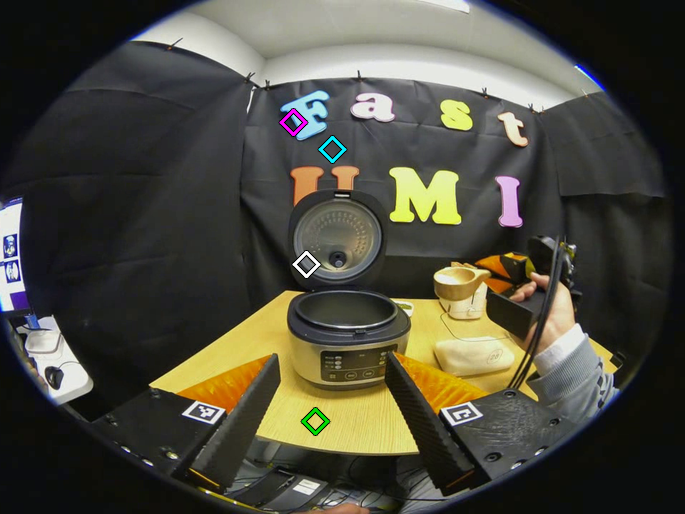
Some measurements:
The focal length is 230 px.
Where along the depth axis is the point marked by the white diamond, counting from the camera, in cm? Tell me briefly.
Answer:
Looks like 48.9 centimeters.
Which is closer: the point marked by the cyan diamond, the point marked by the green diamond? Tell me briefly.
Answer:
Should be the point marked by the green diamond.
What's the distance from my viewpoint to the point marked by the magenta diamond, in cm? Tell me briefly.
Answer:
Looks like 97.9 centimeters.
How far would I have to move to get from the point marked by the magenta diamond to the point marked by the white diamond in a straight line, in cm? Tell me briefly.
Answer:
Looks like 96.9 centimeters.
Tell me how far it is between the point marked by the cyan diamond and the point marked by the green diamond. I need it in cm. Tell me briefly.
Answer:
Estimated: 113.3 centimeters.
